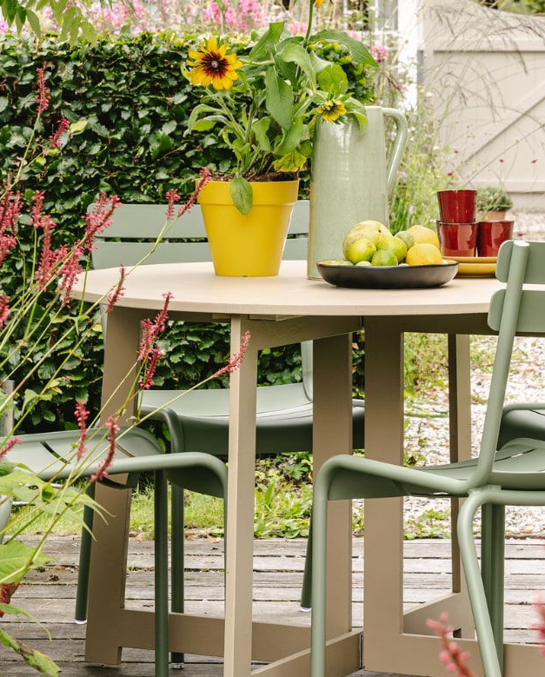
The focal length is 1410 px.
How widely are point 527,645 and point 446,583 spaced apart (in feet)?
3.08

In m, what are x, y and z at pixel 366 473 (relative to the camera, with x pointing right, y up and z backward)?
(0.19, -0.27, -2.93)

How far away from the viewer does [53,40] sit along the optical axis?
17.0 feet

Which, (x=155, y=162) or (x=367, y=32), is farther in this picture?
(x=367, y=32)

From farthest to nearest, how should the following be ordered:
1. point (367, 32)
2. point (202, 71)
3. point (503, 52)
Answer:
point (503, 52)
point (367, 32)
point (202, 71)

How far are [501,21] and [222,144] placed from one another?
6.55 m

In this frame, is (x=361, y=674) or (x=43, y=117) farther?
(x=43, y=117)

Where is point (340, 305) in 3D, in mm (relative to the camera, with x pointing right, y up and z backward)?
(127, 62, -2663)

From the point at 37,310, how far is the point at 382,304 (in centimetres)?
239

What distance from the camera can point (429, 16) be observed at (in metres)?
12.2

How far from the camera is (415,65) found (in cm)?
726

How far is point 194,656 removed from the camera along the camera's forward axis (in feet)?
12.0

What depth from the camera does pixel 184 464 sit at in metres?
3.02

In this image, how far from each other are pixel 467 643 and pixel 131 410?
100 cm

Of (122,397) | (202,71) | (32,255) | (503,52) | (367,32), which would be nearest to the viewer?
(202,71)

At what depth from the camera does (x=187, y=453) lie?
121 inches

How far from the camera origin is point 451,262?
303 centimetres

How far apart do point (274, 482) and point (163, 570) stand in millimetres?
1881

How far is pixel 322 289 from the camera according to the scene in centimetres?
301

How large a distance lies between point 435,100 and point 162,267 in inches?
241

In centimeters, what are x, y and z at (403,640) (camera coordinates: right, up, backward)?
(30, -69, -332)

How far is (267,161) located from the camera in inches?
128
